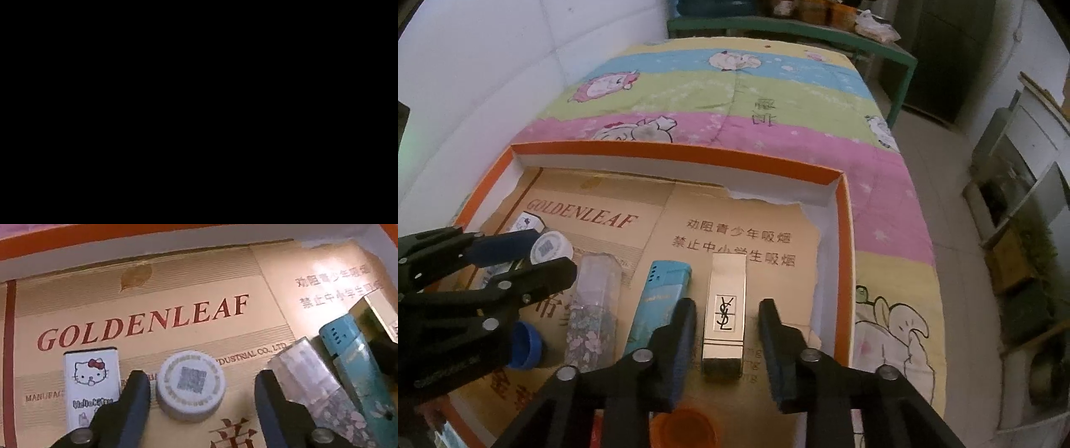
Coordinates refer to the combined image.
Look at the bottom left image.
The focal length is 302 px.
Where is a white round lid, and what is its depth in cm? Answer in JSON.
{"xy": [191, 392], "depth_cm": 11.8}
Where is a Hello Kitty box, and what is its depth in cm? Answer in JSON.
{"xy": [90, 390], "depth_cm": 10.9}
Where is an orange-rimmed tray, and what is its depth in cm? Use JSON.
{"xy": [208, 225], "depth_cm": 16.6}
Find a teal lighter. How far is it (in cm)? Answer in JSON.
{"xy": [360, 375], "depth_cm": 13.3}
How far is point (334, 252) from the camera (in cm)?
19.6
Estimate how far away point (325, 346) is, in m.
0.152
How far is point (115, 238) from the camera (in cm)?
15.2
